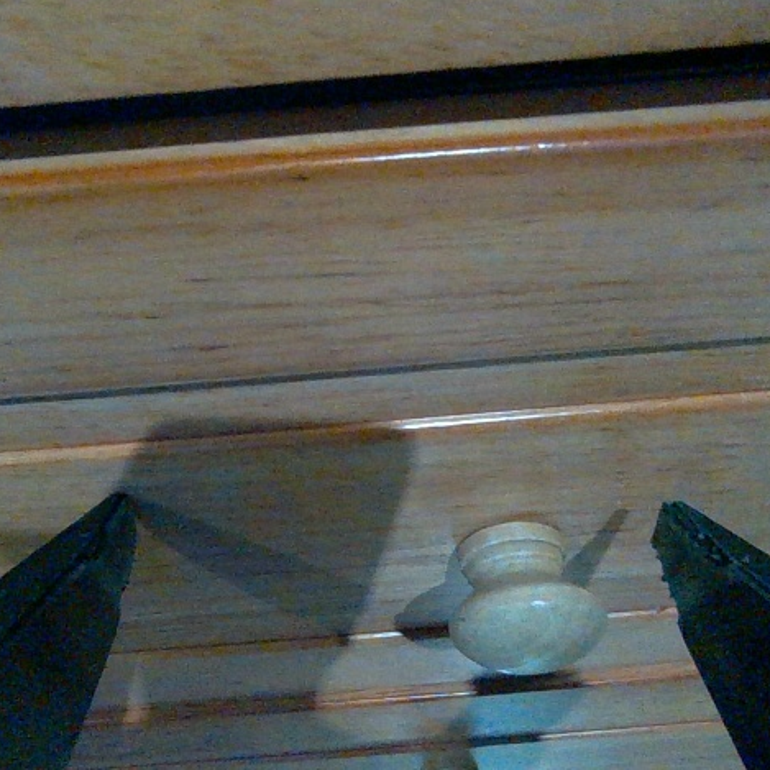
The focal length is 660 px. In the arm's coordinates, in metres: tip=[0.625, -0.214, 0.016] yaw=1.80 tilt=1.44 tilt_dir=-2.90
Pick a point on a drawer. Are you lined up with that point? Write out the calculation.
Drawer: pixel (304, 261)
Where the gripper would land if lowered straight down: (391, 523)
Error right in the picture: about -0.010 m
Error up in the picture: about -0.003 m
Picture right, in the arm's axes = (cos(yaw), sin(yaw)) = (cos(1.80), sin(1.80)) = (-0.227, 0.974)
Picture up, in the arm's axes = (-sin(yaw), cos(yaw)) = (-0.974, -0.227)
Move = error right * picture right + error up * picture up = -0.010 * (-0.227, 0.974) + (-0.003) * (-0.974, -0.227) = (0.005, -0.009) m
Target = tip + move = (0.625, -0.214) + (0.005, -0.009) = (0.630, -0.223) m
Length of the move = sqrt(0.005^2 + (-0.009)^2) = 0.010 m
Lined up (within 0.02 m)? 0.010 < 0.02, so yes
